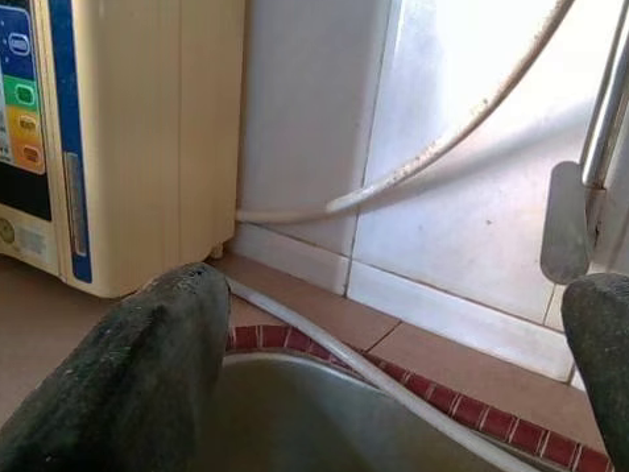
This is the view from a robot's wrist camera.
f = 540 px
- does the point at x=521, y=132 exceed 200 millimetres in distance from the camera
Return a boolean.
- true
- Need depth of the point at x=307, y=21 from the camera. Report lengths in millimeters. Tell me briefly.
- Depth: 415 millimetres.
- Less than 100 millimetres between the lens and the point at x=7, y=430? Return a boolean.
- true
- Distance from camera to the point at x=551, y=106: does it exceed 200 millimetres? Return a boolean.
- true
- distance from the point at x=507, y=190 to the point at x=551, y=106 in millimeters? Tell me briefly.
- About 63 millimetres apart.
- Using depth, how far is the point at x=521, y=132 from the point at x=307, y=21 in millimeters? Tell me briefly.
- approx 188 millimetres
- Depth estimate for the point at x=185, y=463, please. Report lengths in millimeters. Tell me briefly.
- The depth is 76 millimetres.
